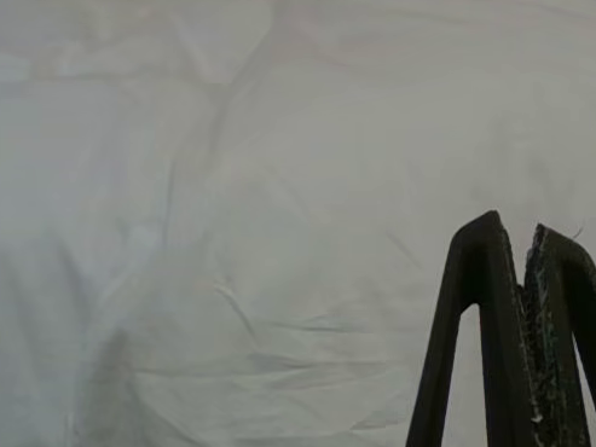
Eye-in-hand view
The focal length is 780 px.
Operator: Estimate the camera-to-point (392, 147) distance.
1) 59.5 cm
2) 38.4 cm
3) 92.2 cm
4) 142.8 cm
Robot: 2
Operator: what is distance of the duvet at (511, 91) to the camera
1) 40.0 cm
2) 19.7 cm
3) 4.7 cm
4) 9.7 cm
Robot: 1
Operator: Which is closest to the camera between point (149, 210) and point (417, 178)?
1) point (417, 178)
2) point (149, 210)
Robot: 1
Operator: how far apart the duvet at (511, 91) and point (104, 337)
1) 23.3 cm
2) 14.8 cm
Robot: 1
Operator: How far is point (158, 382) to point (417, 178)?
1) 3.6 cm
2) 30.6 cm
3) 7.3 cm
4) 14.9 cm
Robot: 4
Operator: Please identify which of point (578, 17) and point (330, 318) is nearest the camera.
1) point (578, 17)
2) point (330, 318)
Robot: 2
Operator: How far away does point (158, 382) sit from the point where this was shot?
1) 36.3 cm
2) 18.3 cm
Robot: 1
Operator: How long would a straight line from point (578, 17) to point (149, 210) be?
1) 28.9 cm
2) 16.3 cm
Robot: 1
